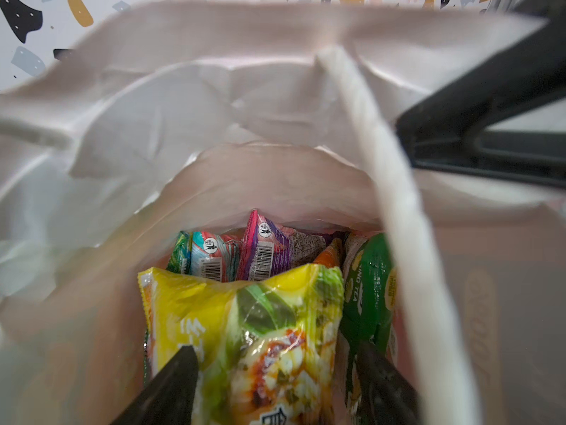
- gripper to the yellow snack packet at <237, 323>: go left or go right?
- For the yellow snack packet at <237, 323>, it's left.
